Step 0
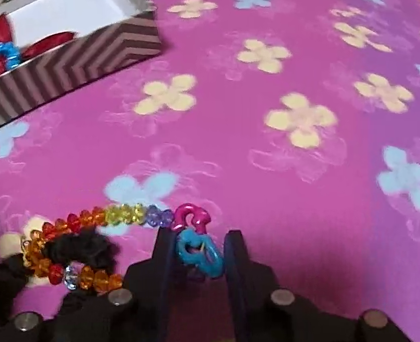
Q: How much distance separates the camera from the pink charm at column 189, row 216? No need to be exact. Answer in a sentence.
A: It's about 14 cm away.
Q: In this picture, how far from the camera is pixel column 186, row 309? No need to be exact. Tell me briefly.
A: About 12 cm.
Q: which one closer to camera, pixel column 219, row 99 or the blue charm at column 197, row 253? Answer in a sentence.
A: The blue charm at column 197, row 253 is nearer the lens.
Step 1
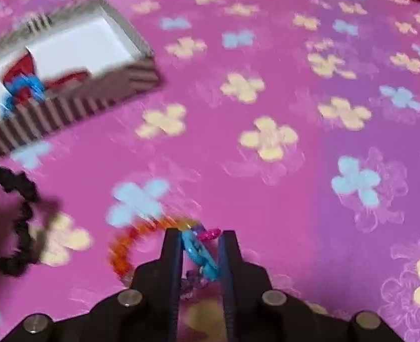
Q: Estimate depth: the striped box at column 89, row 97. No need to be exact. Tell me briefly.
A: 24 cm or so.
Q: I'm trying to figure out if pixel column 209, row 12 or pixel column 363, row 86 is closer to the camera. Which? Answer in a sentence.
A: Pretty sure it's pixel column 363, row 86.
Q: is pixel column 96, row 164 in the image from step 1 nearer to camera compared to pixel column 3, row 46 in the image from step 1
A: Yep
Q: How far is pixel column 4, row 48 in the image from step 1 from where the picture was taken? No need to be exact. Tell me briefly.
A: About 34 cm from the camera.
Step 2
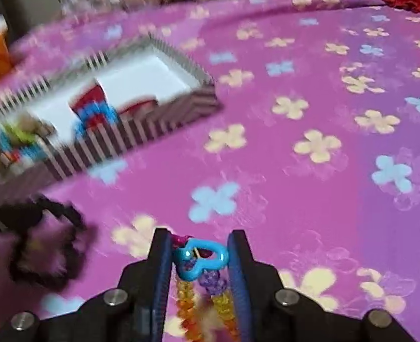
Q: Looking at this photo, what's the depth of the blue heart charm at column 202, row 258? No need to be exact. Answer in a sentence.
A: The depth is 13 cm.
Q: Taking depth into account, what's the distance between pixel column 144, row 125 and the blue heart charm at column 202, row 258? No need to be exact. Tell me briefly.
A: Estimated: 19 cm.
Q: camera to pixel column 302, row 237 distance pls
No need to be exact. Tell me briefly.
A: 20 cm.
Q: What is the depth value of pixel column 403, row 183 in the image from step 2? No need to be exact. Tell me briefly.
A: Roughly 21 cm.
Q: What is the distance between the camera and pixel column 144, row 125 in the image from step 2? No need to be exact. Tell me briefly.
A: Roughly 29 cm.
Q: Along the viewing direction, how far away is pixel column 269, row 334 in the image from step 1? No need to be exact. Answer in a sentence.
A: It's about 7 cm away.
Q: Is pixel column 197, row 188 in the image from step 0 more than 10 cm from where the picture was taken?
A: Yep
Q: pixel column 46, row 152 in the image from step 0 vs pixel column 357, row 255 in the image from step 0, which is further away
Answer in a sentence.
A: Pixel column 46, row 152 in the image from step 0 is deeper.
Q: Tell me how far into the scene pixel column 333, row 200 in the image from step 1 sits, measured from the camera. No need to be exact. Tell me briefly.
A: 18 cm.
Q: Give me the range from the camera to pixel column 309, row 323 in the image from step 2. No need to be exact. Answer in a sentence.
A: The depth is 7 cm.
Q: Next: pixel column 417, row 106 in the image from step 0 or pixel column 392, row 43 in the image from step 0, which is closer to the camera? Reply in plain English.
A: Going with pixel column 417, row 106 in the image from step 0.
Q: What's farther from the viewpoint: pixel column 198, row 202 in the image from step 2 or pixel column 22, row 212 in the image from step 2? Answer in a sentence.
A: That would be pixel column 198, row 202 in the image from step 2.
